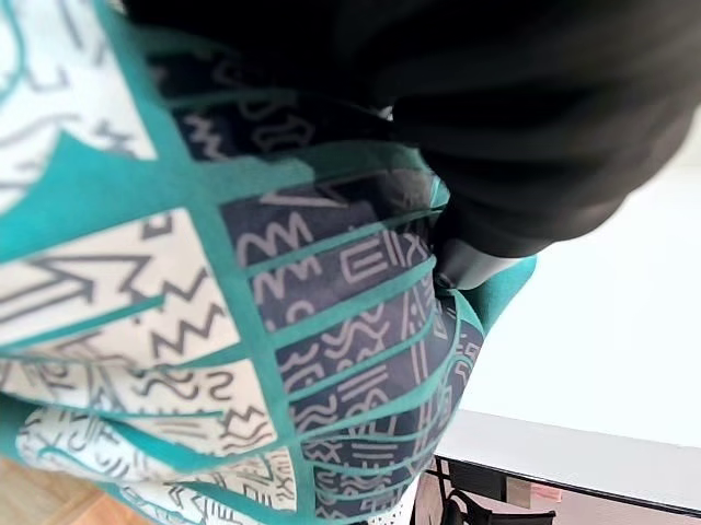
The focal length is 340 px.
the spot at pixel column 271, row 441 depth estimate - 2.7 inches
farthest of the spot at pixel column 335, row 304 and the spot at pixel column 296, row 504 - the spot at pixel column 296, row 504
the spot at pixel column 32, row 253 camera range - 1.8 inches
depth at the spot at pixel column 152, row 318 - 2.1 inches
estimated depth of the spot at pixel column 144, row 305 - 2.1 inches
